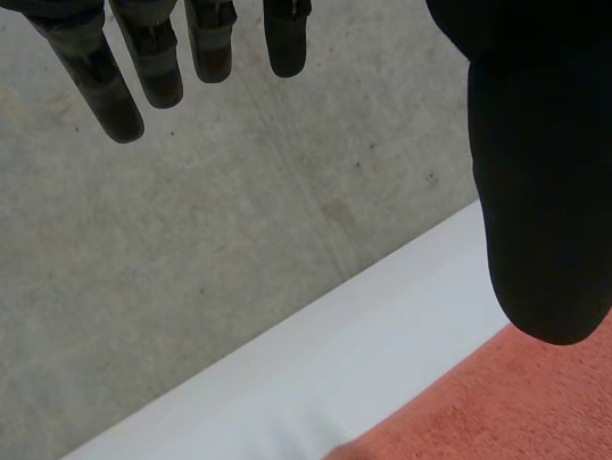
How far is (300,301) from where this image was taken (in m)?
0.69

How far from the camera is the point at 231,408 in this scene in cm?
50.2

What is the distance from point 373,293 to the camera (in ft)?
2.00

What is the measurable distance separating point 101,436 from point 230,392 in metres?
0.20

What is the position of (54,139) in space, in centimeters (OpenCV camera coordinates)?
(-33.4, -12.0, 59.0)

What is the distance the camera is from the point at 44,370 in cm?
58.4

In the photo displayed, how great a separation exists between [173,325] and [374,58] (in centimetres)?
52.3

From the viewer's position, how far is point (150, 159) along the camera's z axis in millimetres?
628

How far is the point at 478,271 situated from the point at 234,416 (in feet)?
1.07

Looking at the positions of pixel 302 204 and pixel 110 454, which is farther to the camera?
pixel 302 204

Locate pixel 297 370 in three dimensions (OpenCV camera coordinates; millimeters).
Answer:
(-10, 164, 514)

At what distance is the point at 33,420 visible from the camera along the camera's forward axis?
579 millimetres

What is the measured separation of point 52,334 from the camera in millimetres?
587

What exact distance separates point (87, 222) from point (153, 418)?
276 mm

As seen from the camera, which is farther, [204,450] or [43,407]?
[43,407]

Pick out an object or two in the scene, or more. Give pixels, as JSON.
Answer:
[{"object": "towel", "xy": [529, 427]}]

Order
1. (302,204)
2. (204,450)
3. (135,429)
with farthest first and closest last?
1. (302,204)
2. (135,429)
3. (204,450)

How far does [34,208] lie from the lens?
58.3 cm
